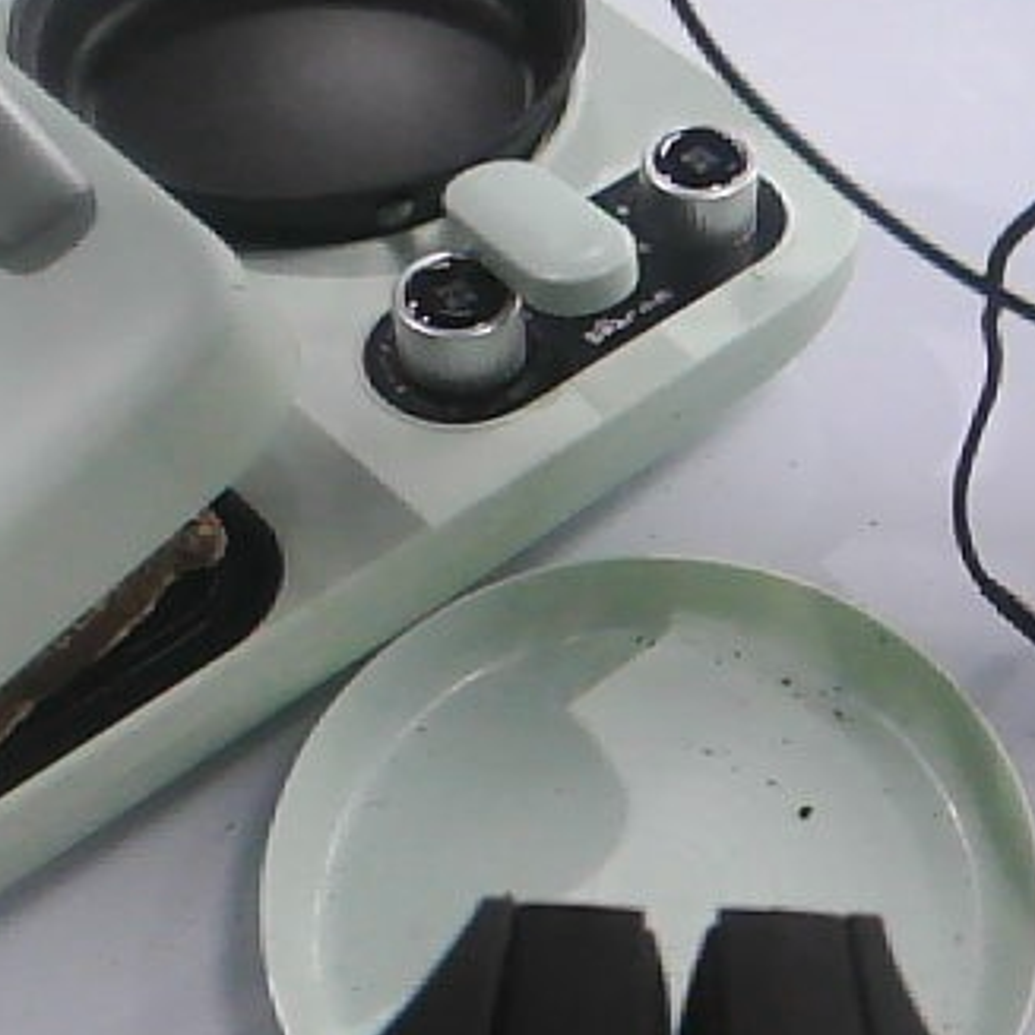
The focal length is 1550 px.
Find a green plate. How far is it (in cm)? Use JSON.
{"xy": [675, 739], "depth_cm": 40.6}
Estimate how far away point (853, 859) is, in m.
0.39
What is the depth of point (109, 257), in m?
0.30
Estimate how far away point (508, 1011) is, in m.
0.10
